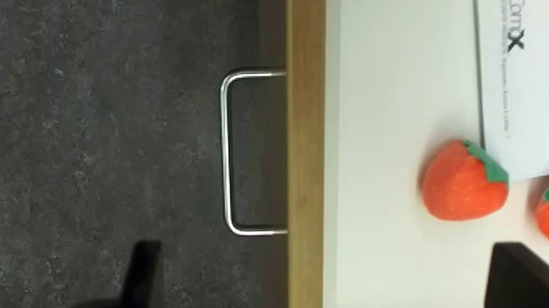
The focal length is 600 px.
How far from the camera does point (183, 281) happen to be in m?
1.270

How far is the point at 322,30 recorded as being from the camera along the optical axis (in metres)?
0.293

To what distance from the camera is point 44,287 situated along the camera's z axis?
125.7cm

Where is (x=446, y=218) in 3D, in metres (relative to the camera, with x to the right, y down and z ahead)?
(0.114, 0.044, 0.419)

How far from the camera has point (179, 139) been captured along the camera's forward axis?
119.5cm

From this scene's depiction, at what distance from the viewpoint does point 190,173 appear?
1214 millimetres

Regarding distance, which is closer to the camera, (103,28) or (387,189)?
(387,189)

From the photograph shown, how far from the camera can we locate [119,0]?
3.648ft

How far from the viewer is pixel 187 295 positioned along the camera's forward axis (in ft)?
4.190

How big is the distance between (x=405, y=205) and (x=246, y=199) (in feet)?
2.648

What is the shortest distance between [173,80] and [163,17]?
11.8 centimetres

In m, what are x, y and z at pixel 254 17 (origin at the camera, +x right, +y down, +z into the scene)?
(-0.040, -0.254, 1.144)

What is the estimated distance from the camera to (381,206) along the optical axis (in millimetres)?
446

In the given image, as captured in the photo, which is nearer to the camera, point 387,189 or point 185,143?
point 387,189

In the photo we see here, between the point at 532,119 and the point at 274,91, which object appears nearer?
the point at 274,91

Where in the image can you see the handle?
[226, 154]

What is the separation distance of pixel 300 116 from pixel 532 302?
17.2 cm

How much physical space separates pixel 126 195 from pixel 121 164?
0.067 meters
